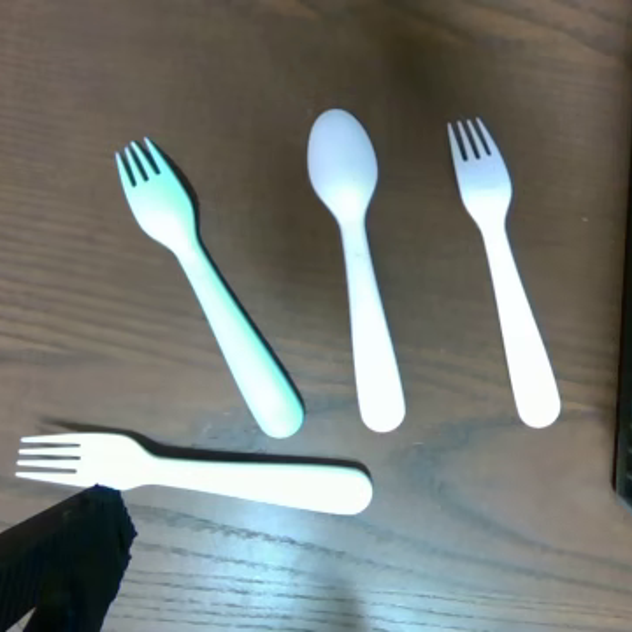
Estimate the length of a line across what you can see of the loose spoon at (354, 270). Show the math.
Actual span ≈ 16.1 cm
Endpoints: (335, 108), (373, 431)
Span in pixels = √((373 − 335)² + (431 − 108)²) = 325 px
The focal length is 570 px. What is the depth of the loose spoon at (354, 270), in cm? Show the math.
Distance = focal length × actual span / span in pixels = 570 × 16.1 / 325 = 28.2 cm
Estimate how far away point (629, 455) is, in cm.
27.8
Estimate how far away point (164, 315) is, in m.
0.274
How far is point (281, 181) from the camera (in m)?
0.281
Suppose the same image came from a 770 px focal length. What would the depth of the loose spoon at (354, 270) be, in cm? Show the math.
Distance = focal length × actual span / span in pixels = 770 × 16.1 / 325 = 38.1 cm
